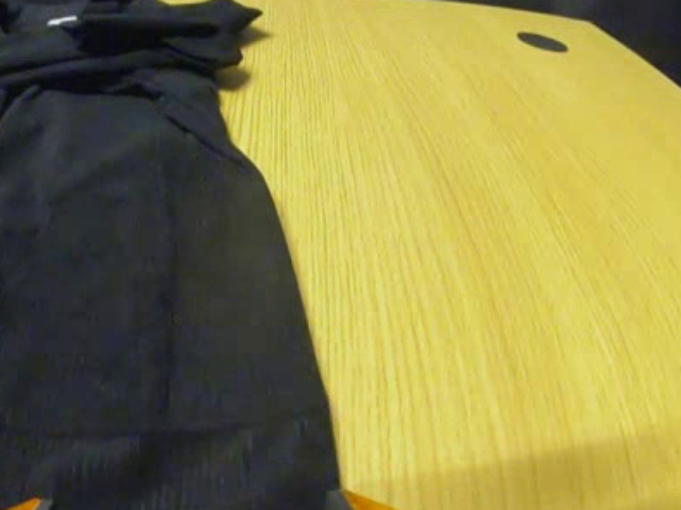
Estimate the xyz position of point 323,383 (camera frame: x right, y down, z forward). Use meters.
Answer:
(-0.005, 0.048, 0.186)

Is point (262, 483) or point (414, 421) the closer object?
point (262, 483)

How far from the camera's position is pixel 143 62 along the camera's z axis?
1.117 feet

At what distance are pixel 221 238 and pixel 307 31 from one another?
34.6 centimetres

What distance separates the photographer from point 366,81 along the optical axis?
15.70 inches

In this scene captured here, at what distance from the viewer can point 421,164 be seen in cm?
30.8

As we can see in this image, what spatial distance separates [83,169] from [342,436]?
19.6 cm

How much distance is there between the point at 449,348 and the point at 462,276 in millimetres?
45

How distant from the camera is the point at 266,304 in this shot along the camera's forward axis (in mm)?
205

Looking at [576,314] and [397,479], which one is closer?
[397,479]

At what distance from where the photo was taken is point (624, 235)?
0.909ft

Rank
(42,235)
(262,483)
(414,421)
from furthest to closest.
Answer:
(42,235) > (414,421) > (262,483)

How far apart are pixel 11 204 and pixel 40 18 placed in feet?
1.314

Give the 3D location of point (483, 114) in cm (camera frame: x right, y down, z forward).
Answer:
(10.2, -10.8, 37.3)

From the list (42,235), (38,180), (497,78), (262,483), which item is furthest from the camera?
(497,78)

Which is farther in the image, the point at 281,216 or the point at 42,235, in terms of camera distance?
the point at 281,216

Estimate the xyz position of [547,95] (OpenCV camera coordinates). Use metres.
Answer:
(0.174, -0.145, 0.425)

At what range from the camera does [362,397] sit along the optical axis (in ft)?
0.599

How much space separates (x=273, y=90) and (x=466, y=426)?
0.932 ft

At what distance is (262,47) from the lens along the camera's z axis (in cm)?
44.6

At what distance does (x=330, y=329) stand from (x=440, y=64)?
33.6 centimetres

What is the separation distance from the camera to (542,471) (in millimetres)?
166

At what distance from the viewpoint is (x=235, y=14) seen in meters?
0.448
